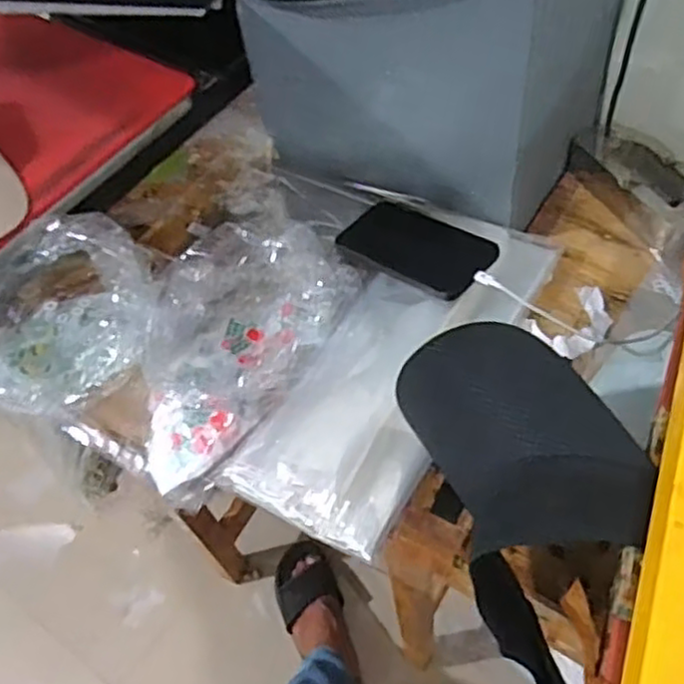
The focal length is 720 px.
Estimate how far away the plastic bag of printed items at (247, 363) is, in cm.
65.8
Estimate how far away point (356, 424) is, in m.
0.629
